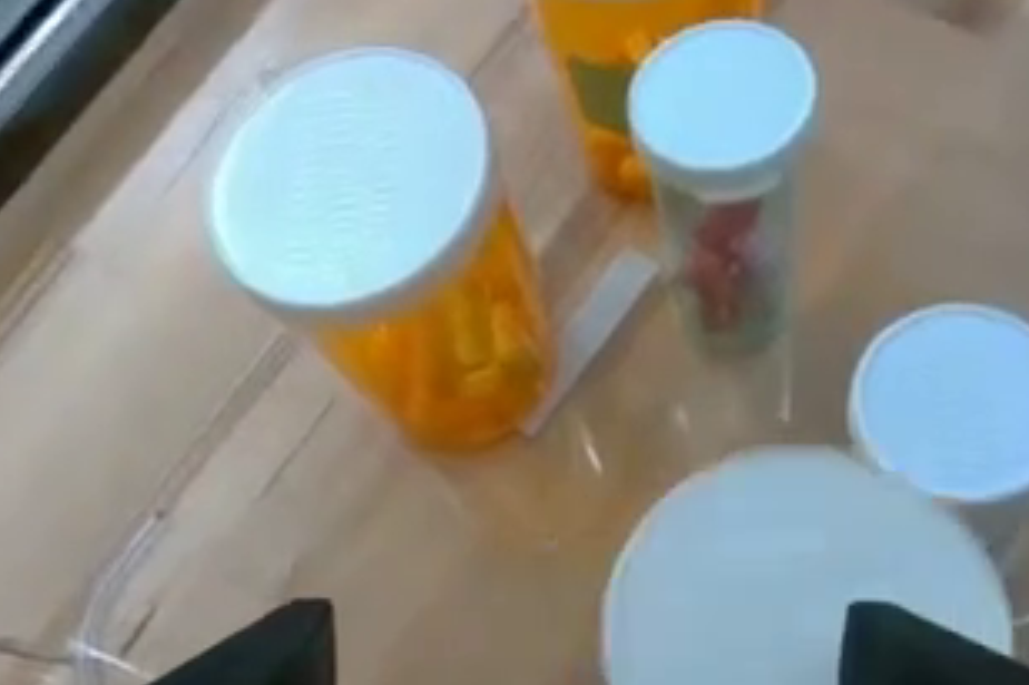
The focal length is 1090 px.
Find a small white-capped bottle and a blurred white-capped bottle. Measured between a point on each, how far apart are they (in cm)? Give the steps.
Small white-capped bottle: at (970, 399), depth ≈ 13.6 cm
Blurred white-capped bottle: at (803, 643), depth ≈ 13.1 cm
Gap across the image ≈ 3.7 cm
Depth gap = 13.6 − 13.1 = 0.5 cm
Straight-line distance = √(gap across the image² + depth gap²) = √(3.7² + 0.5²) = 3.7 cm
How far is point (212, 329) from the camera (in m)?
0.243
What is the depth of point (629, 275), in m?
0.223
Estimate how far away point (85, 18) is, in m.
0.275
